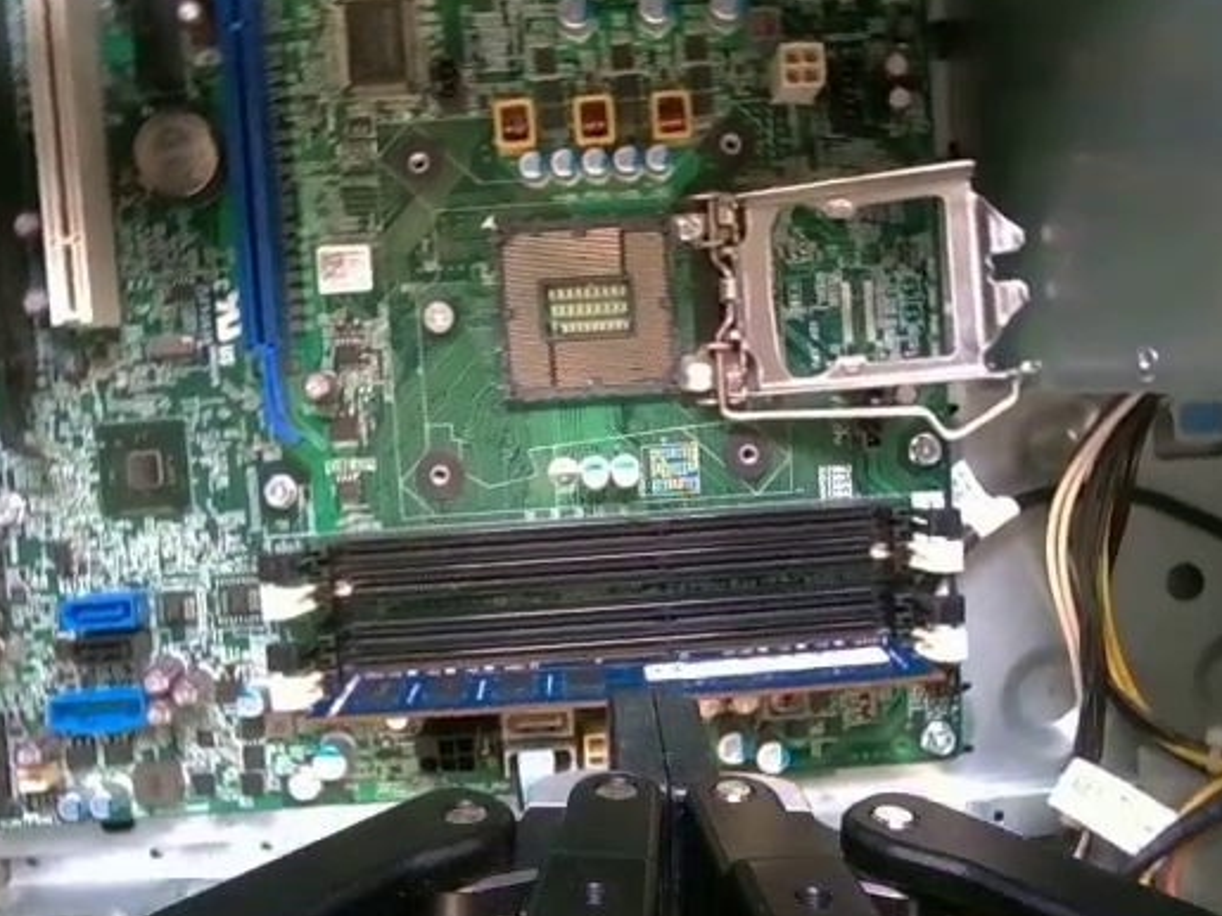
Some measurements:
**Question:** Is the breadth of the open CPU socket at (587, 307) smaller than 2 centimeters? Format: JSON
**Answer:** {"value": false}

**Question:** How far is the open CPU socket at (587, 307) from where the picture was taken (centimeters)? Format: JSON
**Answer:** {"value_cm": 22.5}

